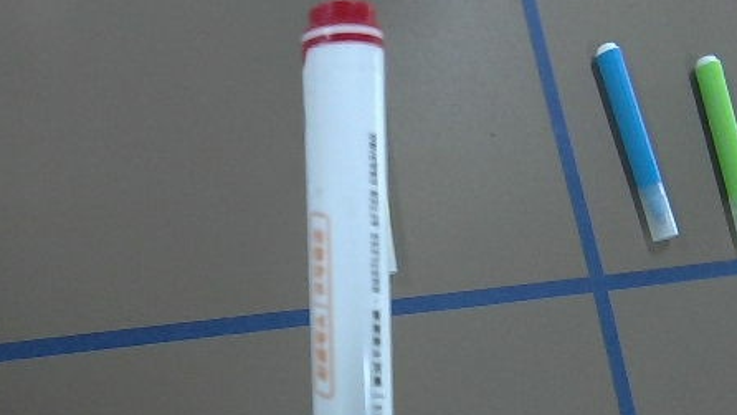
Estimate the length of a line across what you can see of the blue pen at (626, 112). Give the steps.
Physical size ≈ 13.6 cm
Opposite edges: (605, 43), (666, 239)
Size in the image = √((666 - 605)² + (239 - 43)²) = 205 px
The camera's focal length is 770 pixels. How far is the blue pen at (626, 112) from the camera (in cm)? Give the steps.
Depth = focal length × physical size / size in the image = 770 × 13.6 / 205 = 51.1 cm
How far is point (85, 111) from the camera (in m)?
0.47
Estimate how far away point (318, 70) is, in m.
0.14
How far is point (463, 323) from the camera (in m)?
0.47
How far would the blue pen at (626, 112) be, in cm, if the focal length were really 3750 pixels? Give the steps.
Depth = focal length × physical size / size in the image = 3750 × 13.6 / 205 = 248.8 cm
